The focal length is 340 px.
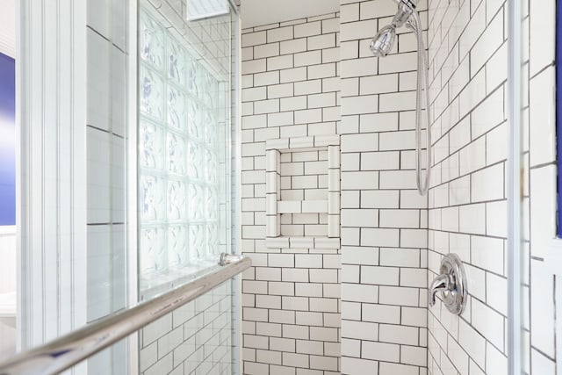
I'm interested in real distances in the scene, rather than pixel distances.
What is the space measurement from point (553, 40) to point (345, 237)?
45.3 inches

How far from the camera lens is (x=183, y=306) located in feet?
2.66

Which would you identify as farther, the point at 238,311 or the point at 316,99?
the point at 316,99

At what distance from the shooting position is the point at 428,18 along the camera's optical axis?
4.85ft

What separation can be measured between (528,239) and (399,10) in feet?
2.91

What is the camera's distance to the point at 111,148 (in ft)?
1.82

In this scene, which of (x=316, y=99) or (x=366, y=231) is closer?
(x=366, y=231)

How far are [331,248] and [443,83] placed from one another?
118 centimetres

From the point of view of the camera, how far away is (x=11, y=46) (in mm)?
393

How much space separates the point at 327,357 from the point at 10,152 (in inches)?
82.5

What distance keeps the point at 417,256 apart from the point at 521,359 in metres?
0.88

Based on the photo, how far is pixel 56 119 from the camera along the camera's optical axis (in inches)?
17.6

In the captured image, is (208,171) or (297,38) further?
(297,38)

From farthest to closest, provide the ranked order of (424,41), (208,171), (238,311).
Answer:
1. (424,41)
2. (238,311)
3. (208,171)

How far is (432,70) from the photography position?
1364mm

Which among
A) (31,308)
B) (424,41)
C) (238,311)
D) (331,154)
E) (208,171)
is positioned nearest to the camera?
(31,308)

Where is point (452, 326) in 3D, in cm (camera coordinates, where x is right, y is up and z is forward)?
(54, -44, 107)

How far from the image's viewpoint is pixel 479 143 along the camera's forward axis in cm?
83

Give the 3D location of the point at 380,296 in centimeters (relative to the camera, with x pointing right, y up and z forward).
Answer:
(44, -48, 150)

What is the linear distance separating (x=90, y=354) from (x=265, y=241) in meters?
1.88

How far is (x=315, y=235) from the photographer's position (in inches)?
85.2

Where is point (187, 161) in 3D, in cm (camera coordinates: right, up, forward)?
(-23, 6, 82)

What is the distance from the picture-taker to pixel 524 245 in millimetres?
592
